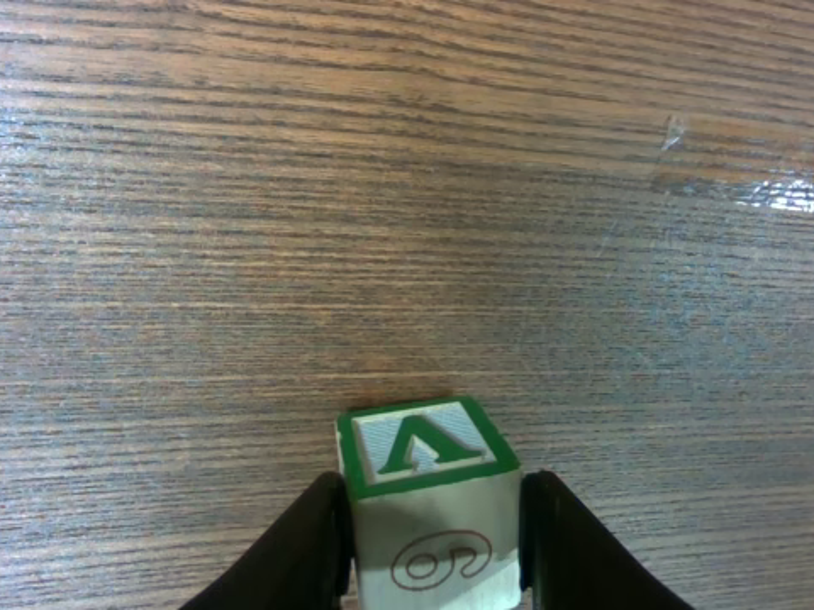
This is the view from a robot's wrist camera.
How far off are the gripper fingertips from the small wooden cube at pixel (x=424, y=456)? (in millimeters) 8 mm
